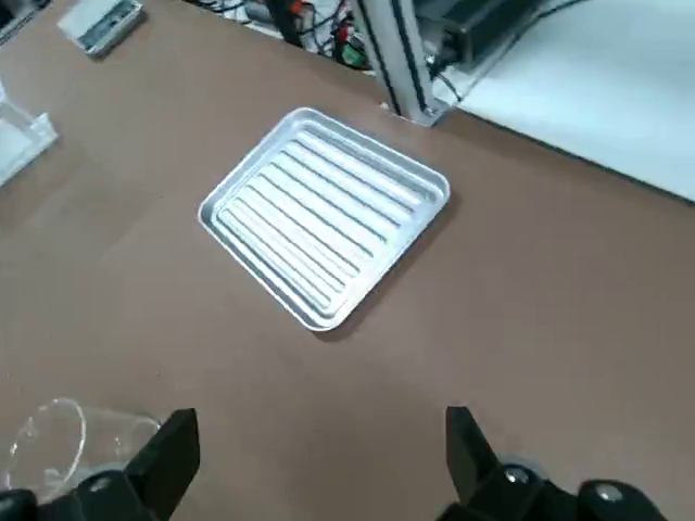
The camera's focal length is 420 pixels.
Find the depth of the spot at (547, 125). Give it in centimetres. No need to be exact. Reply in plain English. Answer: That's 41 centimetres.
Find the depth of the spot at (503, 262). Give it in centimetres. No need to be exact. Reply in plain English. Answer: That's 36 centimetres.
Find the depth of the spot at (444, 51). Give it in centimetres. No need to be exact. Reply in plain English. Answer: That's 48 centimetres.
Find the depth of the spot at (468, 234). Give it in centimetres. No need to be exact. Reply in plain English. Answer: That's 39 centimetres.
